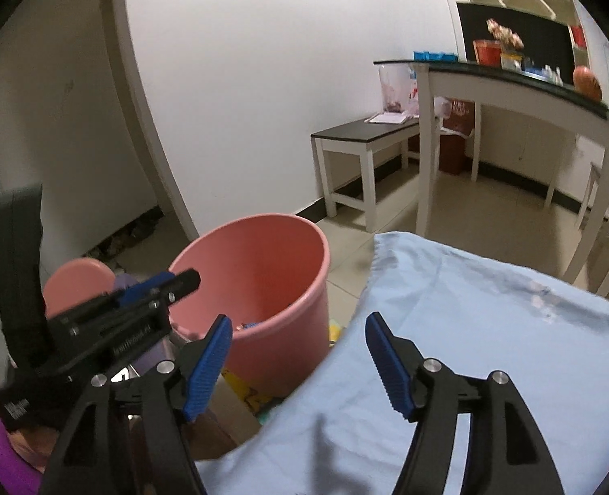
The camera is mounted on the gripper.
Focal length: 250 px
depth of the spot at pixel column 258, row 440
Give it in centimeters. 16.0 cm
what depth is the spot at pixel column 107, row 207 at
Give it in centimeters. 148.9 cm
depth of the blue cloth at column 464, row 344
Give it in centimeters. 19.1 cm
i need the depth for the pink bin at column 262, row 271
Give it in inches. 16.5 in
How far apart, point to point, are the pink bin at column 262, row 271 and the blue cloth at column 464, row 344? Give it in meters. 0.326 m
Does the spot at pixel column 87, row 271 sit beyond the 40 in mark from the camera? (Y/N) N
